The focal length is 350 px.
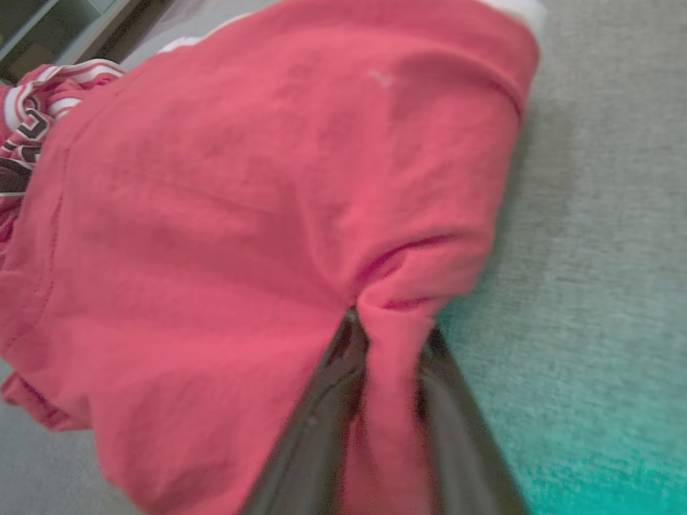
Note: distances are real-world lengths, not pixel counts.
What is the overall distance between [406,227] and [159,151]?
8.4 centimetres

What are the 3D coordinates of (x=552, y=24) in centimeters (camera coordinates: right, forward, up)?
(7.9, 13.1, 8.9)

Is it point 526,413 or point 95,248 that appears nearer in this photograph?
point 526,413

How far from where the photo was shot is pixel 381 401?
7.6 centimetres

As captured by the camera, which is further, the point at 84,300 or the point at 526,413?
the point at 84,300

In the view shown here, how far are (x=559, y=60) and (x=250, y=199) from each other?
0.380ft

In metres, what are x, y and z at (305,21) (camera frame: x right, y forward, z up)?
(-0.011, 0.110, 0.069)

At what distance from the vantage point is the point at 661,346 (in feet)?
0.23

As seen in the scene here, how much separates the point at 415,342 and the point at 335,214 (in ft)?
0.13

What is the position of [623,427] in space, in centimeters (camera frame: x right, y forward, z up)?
(6.1, 6.8, -3.7)

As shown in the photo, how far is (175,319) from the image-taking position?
109 mm

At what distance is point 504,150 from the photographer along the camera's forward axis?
88 millimetres

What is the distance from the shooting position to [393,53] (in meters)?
0.09

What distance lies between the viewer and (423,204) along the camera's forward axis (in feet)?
0.27

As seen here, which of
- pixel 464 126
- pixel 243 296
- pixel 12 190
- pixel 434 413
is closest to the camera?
pixel 434 413

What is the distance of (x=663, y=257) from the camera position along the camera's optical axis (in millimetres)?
77

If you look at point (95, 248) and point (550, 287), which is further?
point (95, 248)

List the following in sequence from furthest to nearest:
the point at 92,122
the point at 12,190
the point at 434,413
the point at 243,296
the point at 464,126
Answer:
the point at 12,190 > the point at 92,122 > the point at 243,296 > the point at 464,126 > the point at 434,413

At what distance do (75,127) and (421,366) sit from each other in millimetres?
151

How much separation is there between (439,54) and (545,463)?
10.0 cm

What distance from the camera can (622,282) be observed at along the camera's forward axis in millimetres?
80

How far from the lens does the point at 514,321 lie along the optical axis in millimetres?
88

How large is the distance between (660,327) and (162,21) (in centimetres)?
240.1
